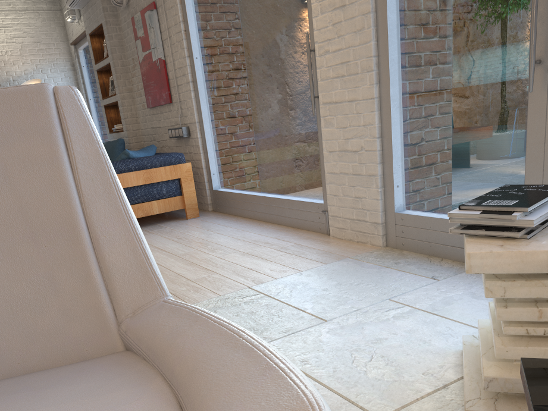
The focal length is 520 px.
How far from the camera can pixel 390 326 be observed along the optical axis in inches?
81.7

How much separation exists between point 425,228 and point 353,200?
23.2 inches

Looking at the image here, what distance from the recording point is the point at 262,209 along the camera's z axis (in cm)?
456

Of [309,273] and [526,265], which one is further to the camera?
[309,273]

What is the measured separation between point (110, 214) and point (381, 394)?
3.25 feet

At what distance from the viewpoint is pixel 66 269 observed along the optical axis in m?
1.12

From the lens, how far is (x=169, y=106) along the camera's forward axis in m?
5.79

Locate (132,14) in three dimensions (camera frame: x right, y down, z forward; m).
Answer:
(-1.58, -2.09, 6.18)

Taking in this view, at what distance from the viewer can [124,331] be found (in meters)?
1.09

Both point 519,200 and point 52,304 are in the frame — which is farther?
point 519,200

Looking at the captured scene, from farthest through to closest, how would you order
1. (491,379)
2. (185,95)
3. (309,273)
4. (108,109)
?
(108,109) > (185,95) > (309,273) > (491,379)

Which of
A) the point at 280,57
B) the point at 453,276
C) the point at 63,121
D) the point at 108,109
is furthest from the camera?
the point at 108,109

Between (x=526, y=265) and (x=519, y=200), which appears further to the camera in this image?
(x=519, y=200)

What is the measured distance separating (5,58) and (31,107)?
8.32m

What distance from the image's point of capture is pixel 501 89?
8.39 feet

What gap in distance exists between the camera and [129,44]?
21.2ft

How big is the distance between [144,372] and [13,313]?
0.35 metres

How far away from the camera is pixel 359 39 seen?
125 inches

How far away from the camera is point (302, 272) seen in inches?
116

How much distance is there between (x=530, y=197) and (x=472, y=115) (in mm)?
1379

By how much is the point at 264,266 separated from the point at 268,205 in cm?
133

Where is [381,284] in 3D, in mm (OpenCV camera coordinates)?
(542, 395, 2604)

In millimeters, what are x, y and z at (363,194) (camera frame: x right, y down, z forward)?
(563, -66, 3348)
